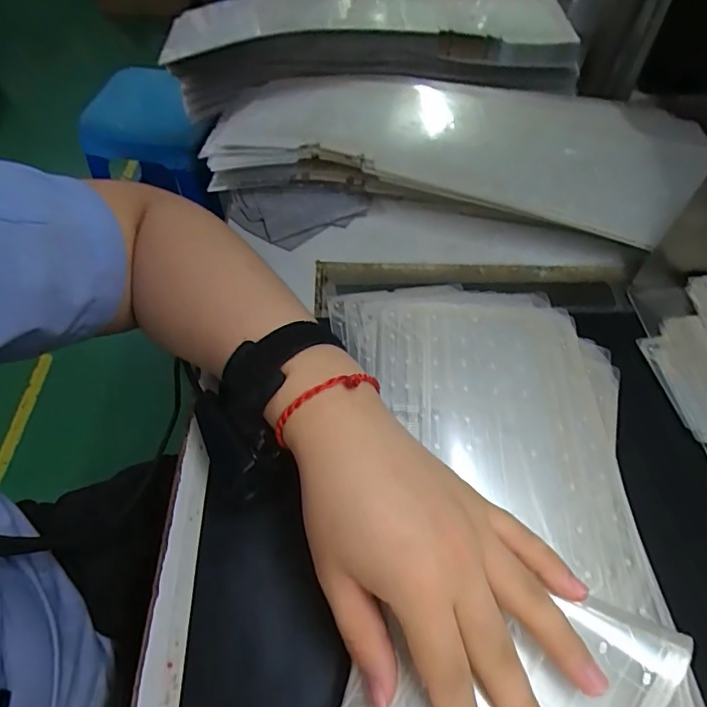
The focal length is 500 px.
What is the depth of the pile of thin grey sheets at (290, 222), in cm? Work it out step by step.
Edges: (227, 216), (369, 204)
Real size ≈ 12.5 cm
Apparent size = sqrt((369 - 227)^2 + (216 - 204)^2) = 143 px
Distance = focal length * real size / apparent size = 500 * 12.5 / 143 = 43.7 cm
